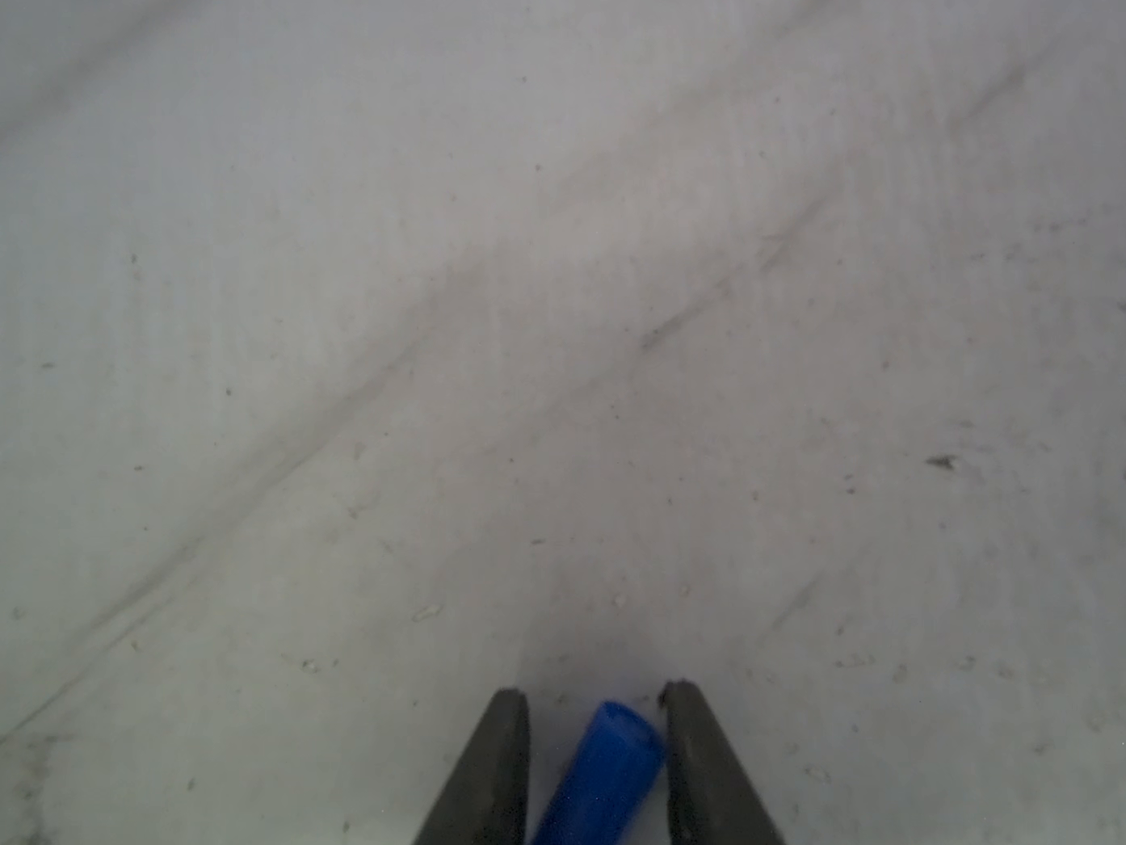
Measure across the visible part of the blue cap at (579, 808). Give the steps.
Physical size ≈ 1.3 cm
Edge pixels: (554, 795), (627, 832)
Size in pixels = sqrt((627 - 554)^2 + (832 - 795)^2) = 82 px
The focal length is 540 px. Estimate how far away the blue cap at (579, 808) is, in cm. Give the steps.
Depth = focal length * physical size / size in pixels = 540 * 1.3 / 82 = 8.6 cm
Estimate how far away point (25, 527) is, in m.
0.10
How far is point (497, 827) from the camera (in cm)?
7.1
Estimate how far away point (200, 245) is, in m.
0.11
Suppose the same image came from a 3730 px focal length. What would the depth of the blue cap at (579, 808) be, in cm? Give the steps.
Depth = focal length * physical size / size in pixels = 3730 * 1.3 / 82 = 59.1 cm
